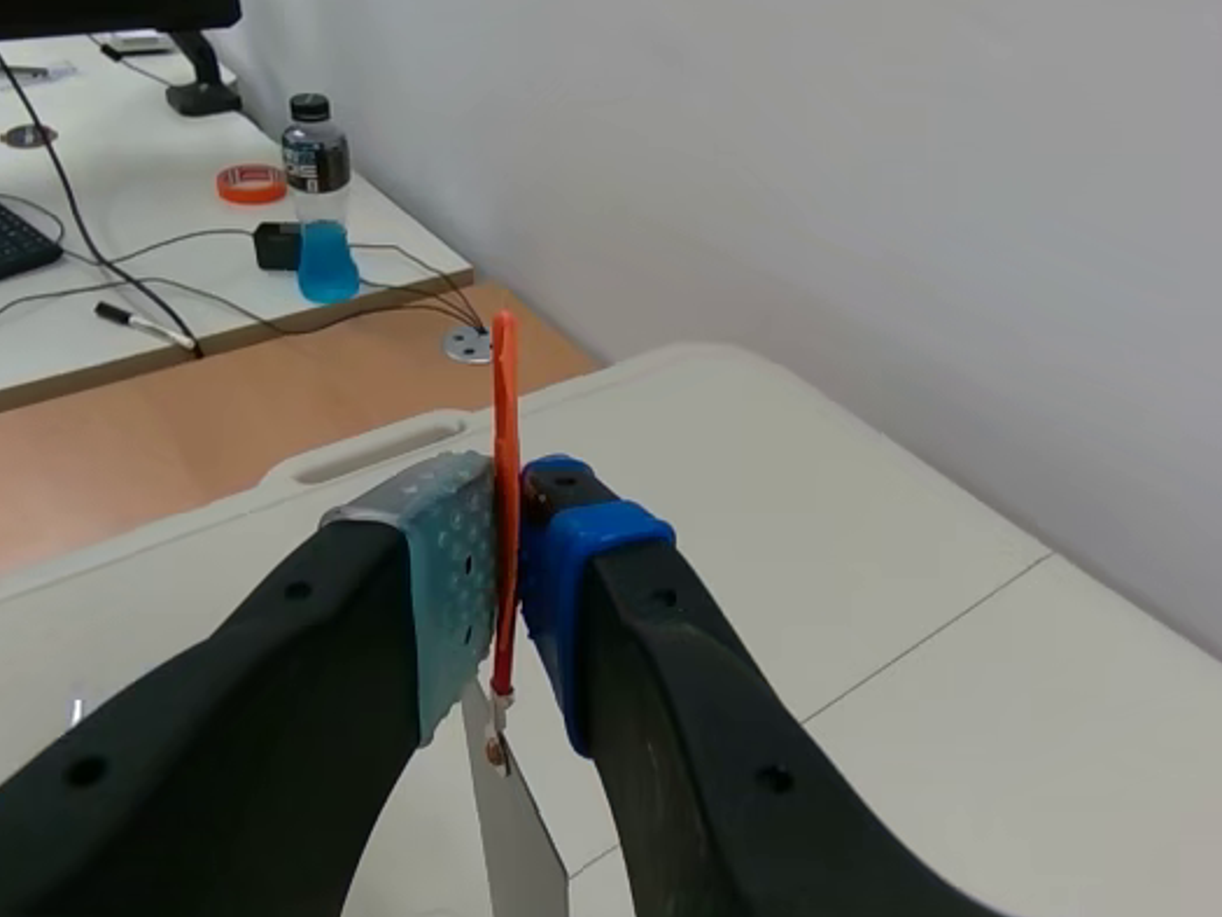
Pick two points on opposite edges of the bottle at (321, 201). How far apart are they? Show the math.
Real span ≈ 22.1 cm
Edges: (308, 93), (334, 302)
Span in pixels = √((334 - 308)² + (302 - 93)²) = 211 px
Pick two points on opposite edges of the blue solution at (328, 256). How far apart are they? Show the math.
Real span ≈ 8.7 cm
Edges: (328, 222), (328, 302)
Span in pixels = 302 - 222 = 80 px
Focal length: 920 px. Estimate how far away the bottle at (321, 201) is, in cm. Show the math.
Distance from the camera = focal length · real span / span in pixels = 920 · 22.1 / 211 = 96.4 cm
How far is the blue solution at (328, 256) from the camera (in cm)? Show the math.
Distance from the camera = focal length · real span / span in pixels = 920 · 8.7 / 80 = 100.0 cm
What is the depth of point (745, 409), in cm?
58.8
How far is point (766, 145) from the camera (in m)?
0.73
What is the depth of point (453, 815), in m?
0.36
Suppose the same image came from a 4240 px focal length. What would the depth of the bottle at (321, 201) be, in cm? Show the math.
Distance from the camera = focal length · real span / span in pixels = 4240 · 22.1 / 211 = 444.1 cm
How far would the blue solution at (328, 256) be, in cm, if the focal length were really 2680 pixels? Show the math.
Distance from the camera = focal length · real span / span in pixels = 2680 · 8.7 / 80 = 291.4 cm
